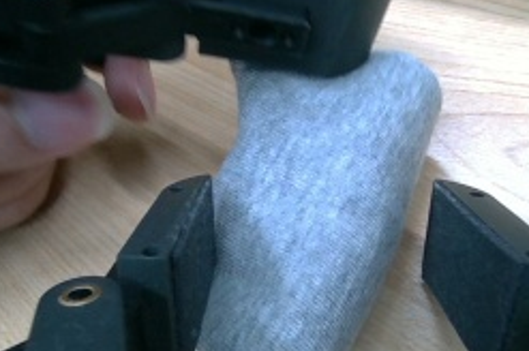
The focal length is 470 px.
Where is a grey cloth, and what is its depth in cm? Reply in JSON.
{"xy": [318, 174], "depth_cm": 9.0}
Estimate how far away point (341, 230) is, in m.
0.086
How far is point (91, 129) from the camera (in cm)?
11.0
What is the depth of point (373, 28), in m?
0.101
